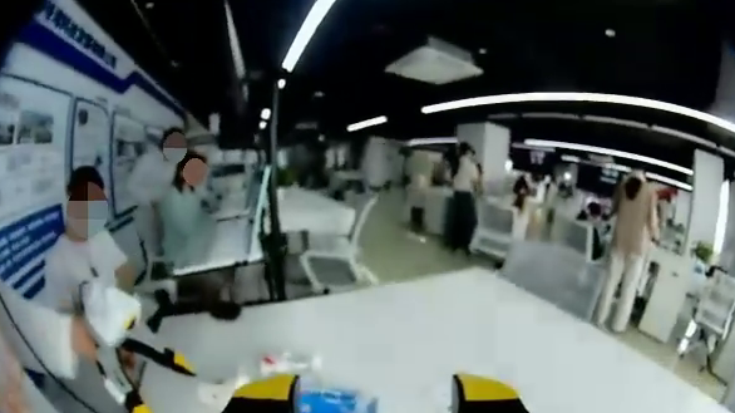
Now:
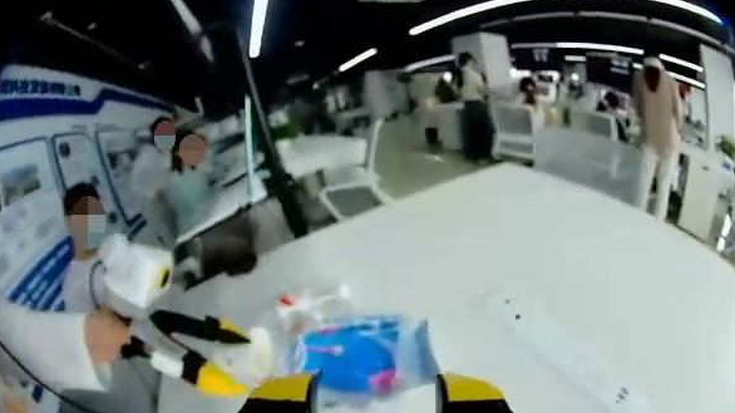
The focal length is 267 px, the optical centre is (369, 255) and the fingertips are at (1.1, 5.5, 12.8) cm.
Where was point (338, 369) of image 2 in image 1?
out of view
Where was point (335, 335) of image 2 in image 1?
[304, 397]
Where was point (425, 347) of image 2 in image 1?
out of view
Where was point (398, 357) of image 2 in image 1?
out of view
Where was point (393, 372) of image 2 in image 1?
out of view
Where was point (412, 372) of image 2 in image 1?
out of view
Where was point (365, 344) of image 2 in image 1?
[327, 408]
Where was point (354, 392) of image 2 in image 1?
out of view
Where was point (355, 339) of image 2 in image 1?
[320, 403]
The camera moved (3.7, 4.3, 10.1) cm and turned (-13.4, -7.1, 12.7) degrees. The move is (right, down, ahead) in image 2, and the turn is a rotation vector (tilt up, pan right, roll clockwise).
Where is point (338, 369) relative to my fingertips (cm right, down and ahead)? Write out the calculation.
Match in image 1: out of view, so can't triangulate
Estimated depth ≈ 30.9 cm
Right of the camera ≈ -4.0 cm
Down from the camera ≈ 14.2 cm
From the fingertips = (right, down, depth) − fingertips = (-4.0, 14.2, 30.9) − (1.1, 5.5, 12.8) = (-5.1, 8.7, 18.1) cm
Is that point where the fingertips would close? no
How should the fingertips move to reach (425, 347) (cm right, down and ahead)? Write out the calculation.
Match in image 1: out of view, so can't triangulate
Estimated depth ≈ 30.0 cm
Right of the camera ≈ 6.7 cm
Down from the camera ≈ 10.9 cm
From the fingertips = (right, down, depth) − fingertips = (6.7, 10.9, 30.0) − (1.1, 5.5, 12.8) = (5.6, 5.4, 17.2) cm
Is that point where the fingertips would close? no
